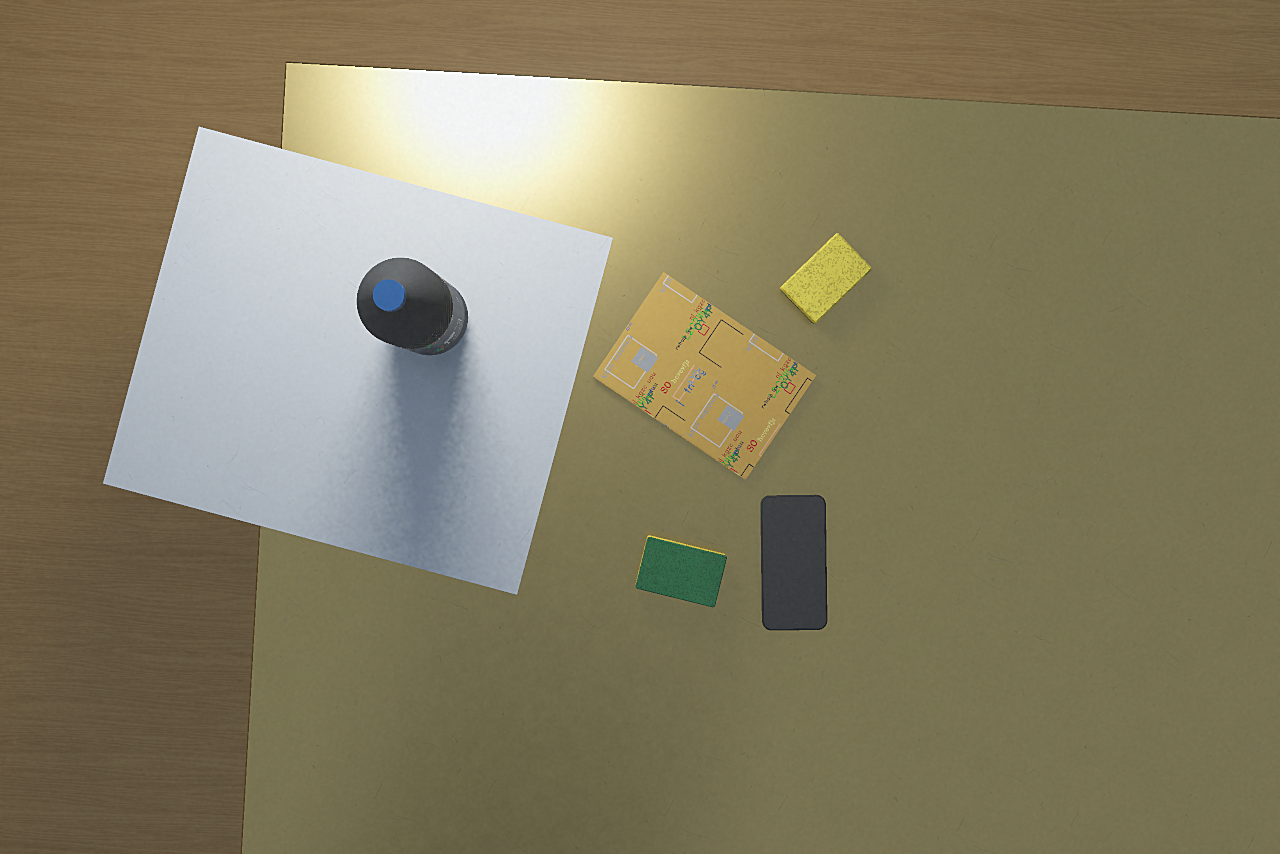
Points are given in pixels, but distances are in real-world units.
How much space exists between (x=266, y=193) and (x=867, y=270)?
68.9 centimetres

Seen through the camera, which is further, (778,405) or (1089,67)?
(1089,67)

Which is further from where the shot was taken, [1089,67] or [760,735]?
[1089,67]

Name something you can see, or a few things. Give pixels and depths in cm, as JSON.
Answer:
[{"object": "book", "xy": [704, 376], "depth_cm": 187.9}, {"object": "phone", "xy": [793, 562], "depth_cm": 188.2}]

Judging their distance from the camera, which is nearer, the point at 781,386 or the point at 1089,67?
the point at 781,386

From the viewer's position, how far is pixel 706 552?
73.18 inches

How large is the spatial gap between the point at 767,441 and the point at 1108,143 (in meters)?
0.518

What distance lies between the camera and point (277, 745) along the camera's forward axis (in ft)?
6.201

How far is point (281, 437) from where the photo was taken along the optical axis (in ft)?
6.201

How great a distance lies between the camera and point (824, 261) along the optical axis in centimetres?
186.0

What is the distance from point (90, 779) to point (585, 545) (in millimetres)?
1321

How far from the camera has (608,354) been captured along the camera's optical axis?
1.879 metres

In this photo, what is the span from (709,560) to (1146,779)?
0.562 meters

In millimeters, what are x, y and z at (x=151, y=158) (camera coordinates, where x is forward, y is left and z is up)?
(2782, 821, 451)

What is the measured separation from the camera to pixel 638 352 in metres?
1.879

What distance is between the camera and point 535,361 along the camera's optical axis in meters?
1.890

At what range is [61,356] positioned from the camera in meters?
2.782

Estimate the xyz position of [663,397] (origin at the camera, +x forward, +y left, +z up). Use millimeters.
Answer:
(1879, -27, 34)
